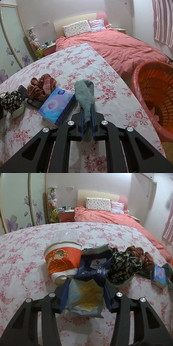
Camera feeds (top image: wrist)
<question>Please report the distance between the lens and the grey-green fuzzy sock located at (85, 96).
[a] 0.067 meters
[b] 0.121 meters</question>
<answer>b</answer>
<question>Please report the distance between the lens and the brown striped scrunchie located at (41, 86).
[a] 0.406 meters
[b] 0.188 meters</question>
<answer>b</answer>
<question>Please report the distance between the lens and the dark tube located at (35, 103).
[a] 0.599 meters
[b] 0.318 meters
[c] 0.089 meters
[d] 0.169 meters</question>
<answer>d</answer>
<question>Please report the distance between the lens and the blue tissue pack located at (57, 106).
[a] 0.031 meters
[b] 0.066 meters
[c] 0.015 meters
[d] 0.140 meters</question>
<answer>d</answer>
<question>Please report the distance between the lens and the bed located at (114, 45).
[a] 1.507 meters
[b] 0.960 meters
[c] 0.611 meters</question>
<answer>b</answer>
